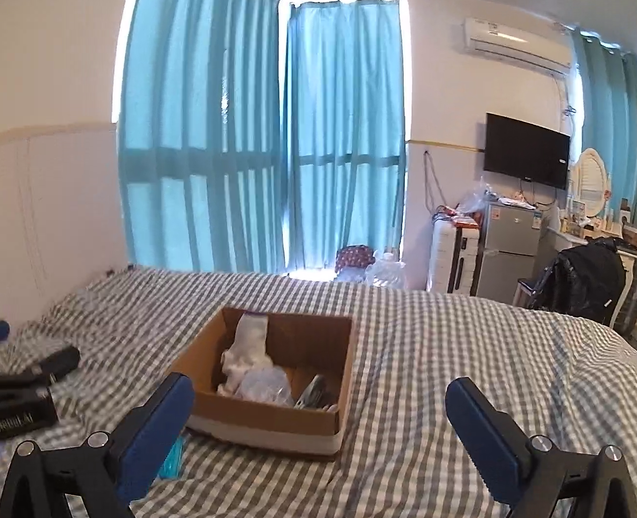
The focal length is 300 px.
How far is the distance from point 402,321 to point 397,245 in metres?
1.871

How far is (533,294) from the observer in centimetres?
110.0

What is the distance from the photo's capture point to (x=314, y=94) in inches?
85.84

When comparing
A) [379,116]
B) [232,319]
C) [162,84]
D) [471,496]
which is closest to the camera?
[471,496]

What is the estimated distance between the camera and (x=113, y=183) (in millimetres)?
791

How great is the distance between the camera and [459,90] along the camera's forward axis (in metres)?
1.816

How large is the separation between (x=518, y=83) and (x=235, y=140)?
2.076m

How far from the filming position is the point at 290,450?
1.039ft

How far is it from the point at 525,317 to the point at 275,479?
62.8 cm

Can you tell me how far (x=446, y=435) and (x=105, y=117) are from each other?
3.758ft

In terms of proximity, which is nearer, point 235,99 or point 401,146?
point 235,99

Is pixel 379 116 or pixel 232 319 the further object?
pixel 379 116

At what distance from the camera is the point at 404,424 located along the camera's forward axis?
35.2 centimetres

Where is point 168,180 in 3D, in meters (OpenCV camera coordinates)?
(-0.627, -0.342, 1.140)

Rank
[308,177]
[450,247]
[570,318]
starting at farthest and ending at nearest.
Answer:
1. [308,177]
2. [450,247]
3. [570,318]

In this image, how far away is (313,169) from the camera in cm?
236.3

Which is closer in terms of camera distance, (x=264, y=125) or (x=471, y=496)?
(x=471, y=496)

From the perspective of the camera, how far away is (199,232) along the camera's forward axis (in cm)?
136.6

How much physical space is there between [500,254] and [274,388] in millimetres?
1850

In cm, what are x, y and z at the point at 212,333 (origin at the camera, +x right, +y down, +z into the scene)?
(-16.5, 11.3, 44.2)

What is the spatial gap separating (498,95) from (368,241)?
1624 millimetres

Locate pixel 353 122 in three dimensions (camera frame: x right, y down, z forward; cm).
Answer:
(26.9, -107.9, 221.2)

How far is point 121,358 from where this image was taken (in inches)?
18.53
